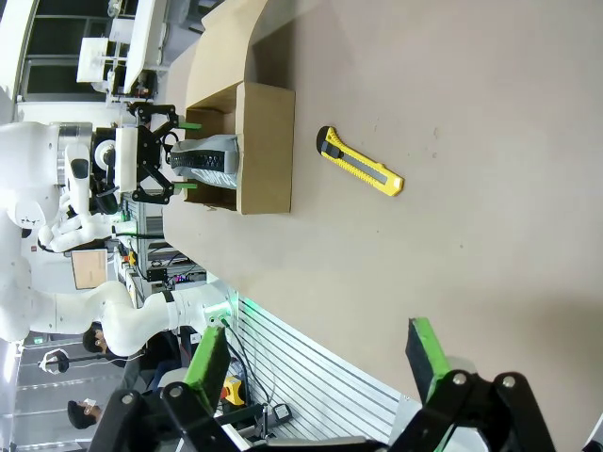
> Please compare point (39, 112) and point (203, 163) and say which is nearer to the camera.
Point (203, 163) is nearer the lens.
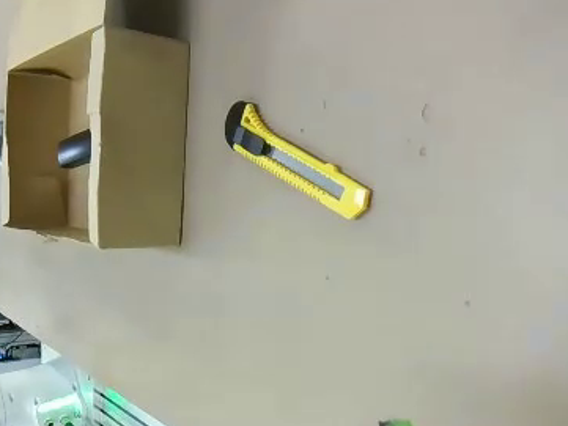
> Please compare point (41, 106) and point (142, 417) and say which is nearer to the camera.
Point (41, 106) is nearer the lens.
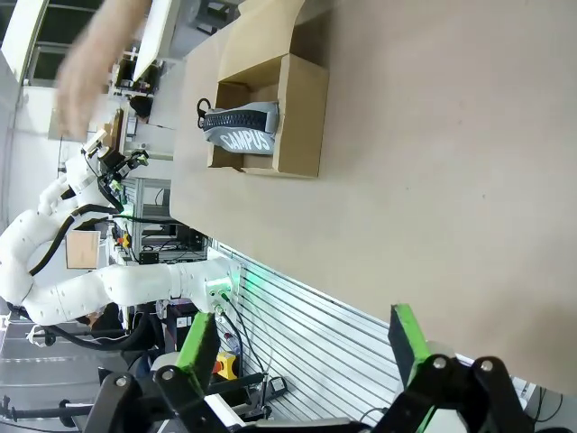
> Please compare point (431, 328) and point (29, 359) and say which is nearer to the camera.
Point (431, 328) is nearer the lens.
